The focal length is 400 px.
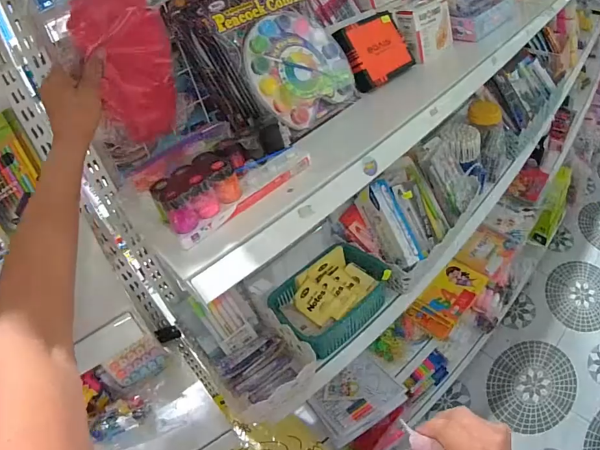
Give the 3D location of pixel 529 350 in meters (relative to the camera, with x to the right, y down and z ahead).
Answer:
(0.975, 0.522, 1.403)

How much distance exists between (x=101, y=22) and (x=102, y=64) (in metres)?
0.056

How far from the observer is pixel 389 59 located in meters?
0.633

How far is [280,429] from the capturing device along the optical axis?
35.06 inches

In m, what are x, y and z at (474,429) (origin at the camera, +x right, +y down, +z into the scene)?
(0.151, 0.167, 0.275)

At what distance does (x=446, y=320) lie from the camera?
3.341ft

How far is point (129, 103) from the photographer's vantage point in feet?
1.451

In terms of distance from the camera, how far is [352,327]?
66.8cm

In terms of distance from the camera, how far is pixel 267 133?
495 mm

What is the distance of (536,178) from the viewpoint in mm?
1344

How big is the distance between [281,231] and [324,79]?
26.0cm

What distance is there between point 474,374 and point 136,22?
5.154 feet

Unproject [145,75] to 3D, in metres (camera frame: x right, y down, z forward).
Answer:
(-0.182, -0.181, 0.429)

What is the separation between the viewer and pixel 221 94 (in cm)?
57.5

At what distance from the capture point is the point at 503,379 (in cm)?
133.2
